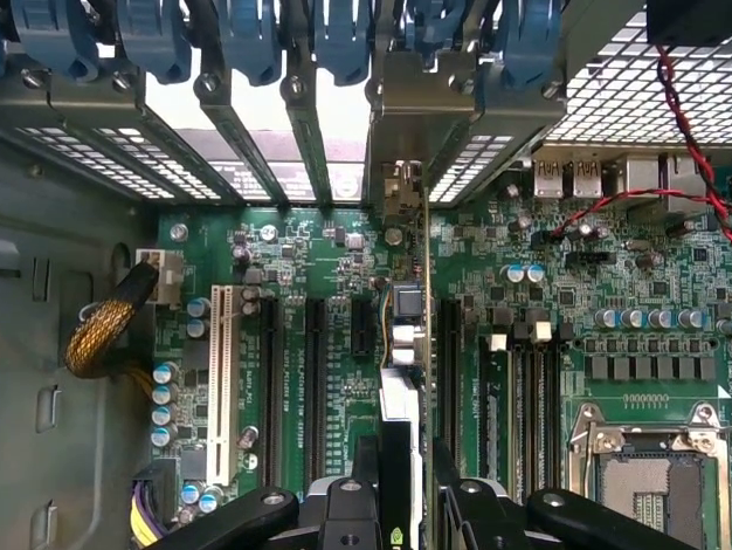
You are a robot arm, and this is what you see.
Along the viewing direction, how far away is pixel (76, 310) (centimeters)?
approximately 16.6 centimeters

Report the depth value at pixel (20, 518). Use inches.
approximately 5.4 inches

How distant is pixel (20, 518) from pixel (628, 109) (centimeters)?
approximately 23.5 centimeters

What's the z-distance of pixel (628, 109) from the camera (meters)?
approximately 0.156 meters

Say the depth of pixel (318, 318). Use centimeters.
approximately 21.3 centimeters

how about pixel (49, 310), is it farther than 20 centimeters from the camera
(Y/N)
N

